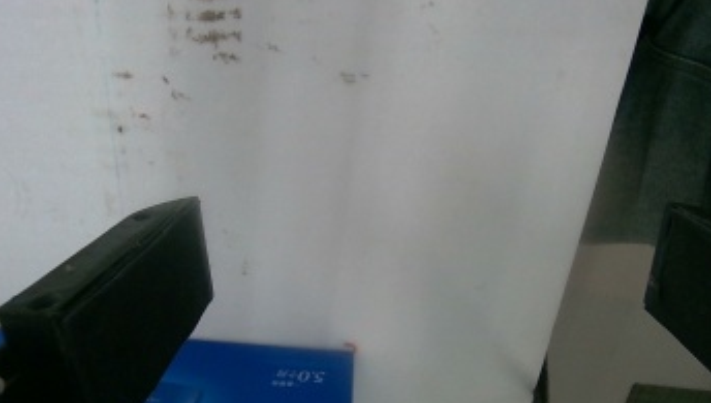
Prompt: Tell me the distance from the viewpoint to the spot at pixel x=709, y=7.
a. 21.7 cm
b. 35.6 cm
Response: b

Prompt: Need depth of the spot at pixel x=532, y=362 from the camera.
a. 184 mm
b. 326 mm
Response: b

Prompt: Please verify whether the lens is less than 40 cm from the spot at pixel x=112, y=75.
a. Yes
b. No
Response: a

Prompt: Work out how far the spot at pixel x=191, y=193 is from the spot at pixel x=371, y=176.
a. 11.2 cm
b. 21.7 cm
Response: a

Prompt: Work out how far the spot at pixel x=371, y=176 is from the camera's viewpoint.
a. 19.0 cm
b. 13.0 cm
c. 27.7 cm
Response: c

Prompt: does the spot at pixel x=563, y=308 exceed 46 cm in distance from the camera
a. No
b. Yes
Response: b

